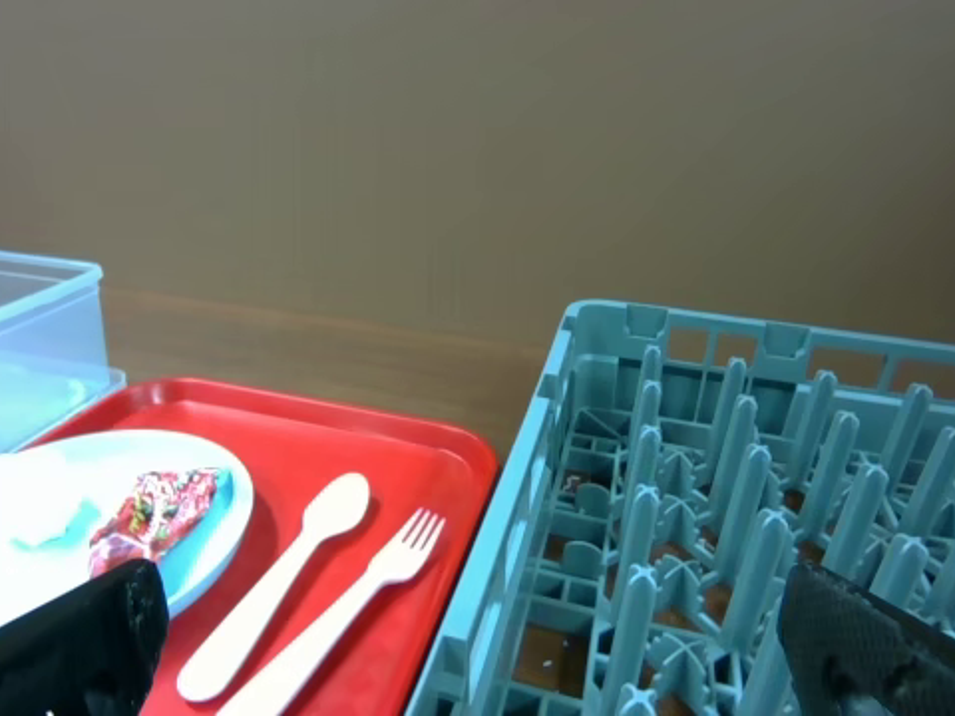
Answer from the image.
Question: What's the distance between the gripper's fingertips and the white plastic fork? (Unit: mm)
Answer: 228 millimetres

